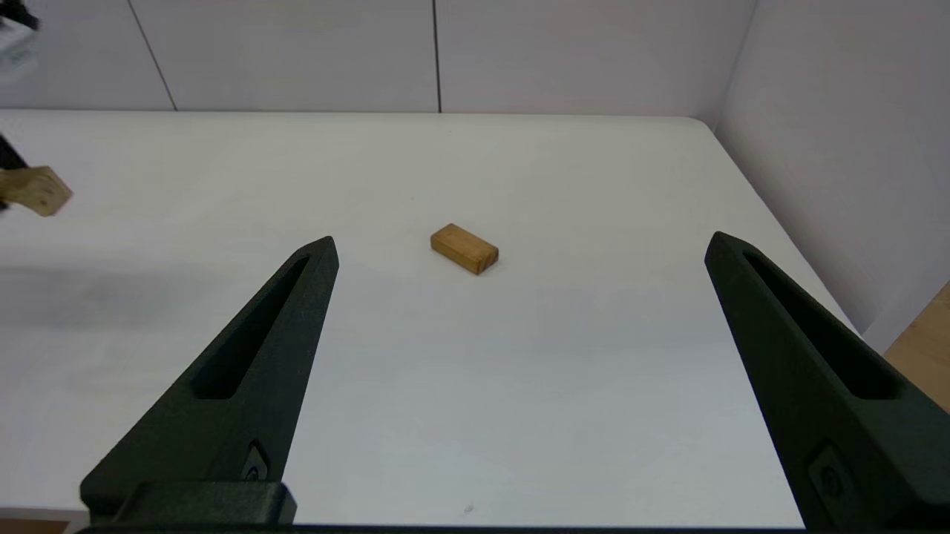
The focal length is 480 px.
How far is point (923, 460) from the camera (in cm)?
6.6
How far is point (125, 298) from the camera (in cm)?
39.5
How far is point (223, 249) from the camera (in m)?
0.447
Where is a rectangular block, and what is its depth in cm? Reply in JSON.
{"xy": [460, 245], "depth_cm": 41.9}
